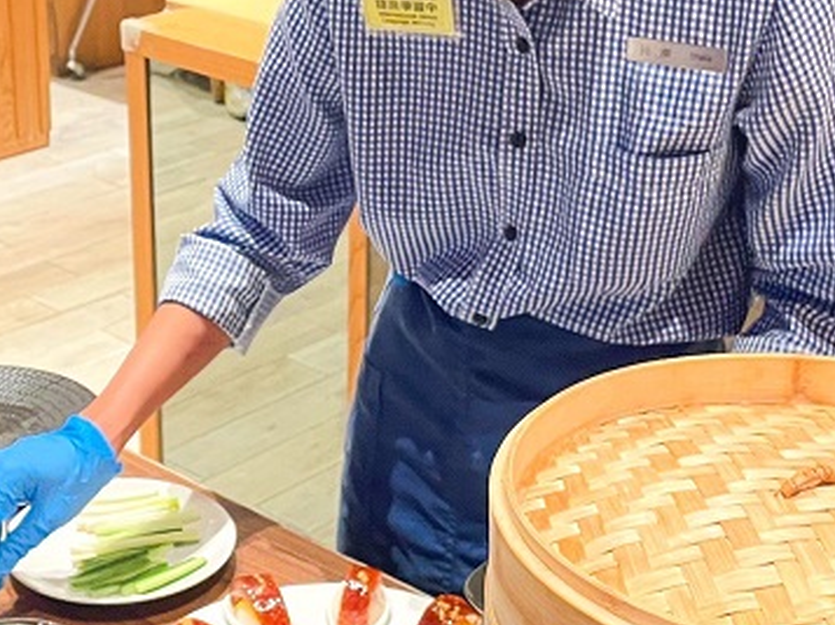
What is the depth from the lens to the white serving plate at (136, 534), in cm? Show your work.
Edges: (29, 554), (234, 552)
True span across the line of sight ≈ 16.2 cm
Span in pixels = √((234 - 29)² + (554 - 552)²) = 205 px
Focal length ≈ 1610 px
Depth = focal length · true span / span in pixels = 1610 · 16.2 / 205 = 127.2 cm
